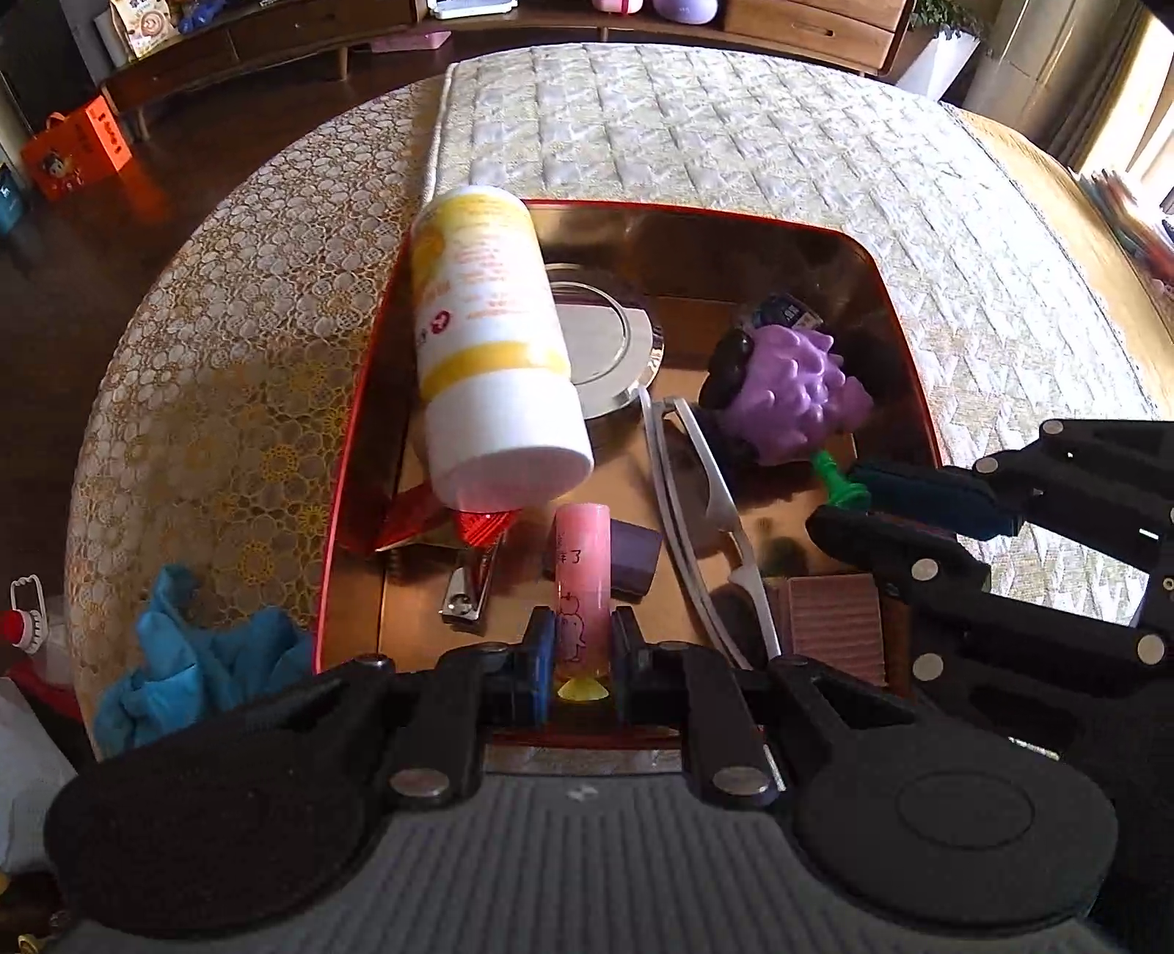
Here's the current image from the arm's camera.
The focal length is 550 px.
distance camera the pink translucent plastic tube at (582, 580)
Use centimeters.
About 15.0 centimeters.
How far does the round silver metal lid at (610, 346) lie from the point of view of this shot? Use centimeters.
About 19.7 centimeters.
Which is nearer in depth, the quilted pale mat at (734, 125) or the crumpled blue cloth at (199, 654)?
The crumpled blue cloth.
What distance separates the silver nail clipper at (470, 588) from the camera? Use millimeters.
About 174 millimeters.
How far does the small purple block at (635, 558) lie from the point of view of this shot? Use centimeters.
About 17.7 centimeters.
